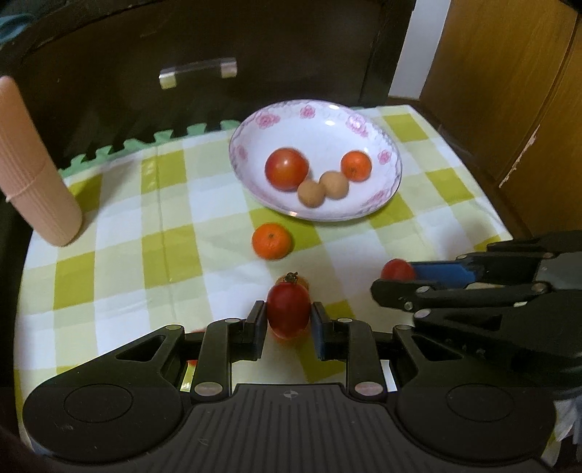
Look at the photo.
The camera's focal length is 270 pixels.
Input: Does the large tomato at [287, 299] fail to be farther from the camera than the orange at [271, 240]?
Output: yes
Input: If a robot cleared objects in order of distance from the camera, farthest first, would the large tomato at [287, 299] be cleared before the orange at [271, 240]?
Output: no
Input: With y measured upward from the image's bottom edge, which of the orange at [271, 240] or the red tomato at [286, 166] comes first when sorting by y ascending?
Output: the orange
